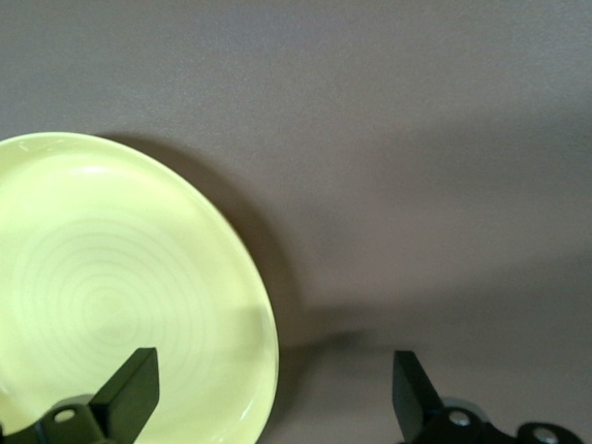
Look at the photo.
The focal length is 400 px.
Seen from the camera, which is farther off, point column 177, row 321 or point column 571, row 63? point column 177, row 321
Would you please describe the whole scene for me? A shiny yellow-green plate with faint concentric rings sits at the left on a plain grey surface, partly cut off by the edge of the photo. Two black gripper fingers reach in from the bottom, one overlapping the plate and the other over the bare surface. The rest of the view is empty apart from some soft shadows.
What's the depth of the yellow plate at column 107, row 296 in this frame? 0.198 meters
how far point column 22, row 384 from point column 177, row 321 0.105 meters
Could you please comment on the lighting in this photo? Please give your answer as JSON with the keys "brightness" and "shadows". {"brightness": "The left side is brightly lit, while the grey background is fairly dim.", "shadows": "Soft-edged shadows fall on the background, including a dark one along the right side of the bright round object."}
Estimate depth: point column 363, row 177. 0.163 meters
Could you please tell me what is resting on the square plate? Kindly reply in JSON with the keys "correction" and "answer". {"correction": "The plate is round, not square.", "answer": "Nothing appears to be resting on the visible part of the plate, though a gripper finger overlaps it in the view."}
